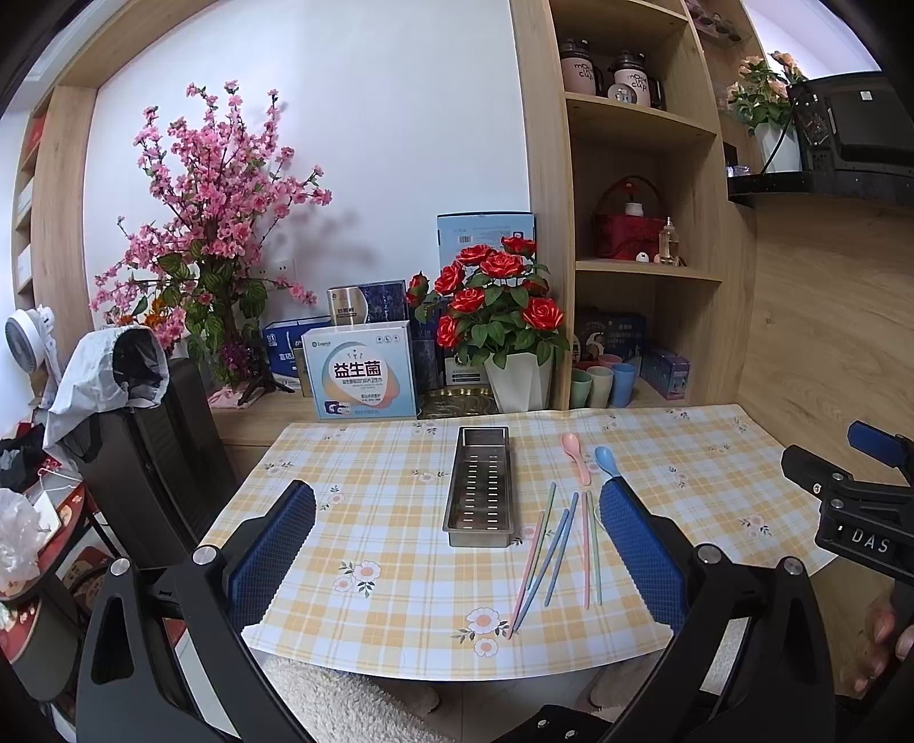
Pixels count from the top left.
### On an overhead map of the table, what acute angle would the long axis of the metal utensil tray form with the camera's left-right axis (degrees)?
85°.

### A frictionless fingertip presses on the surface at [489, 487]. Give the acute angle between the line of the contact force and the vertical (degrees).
5°.

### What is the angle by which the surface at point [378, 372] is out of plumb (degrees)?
0°.

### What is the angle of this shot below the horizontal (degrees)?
21°.

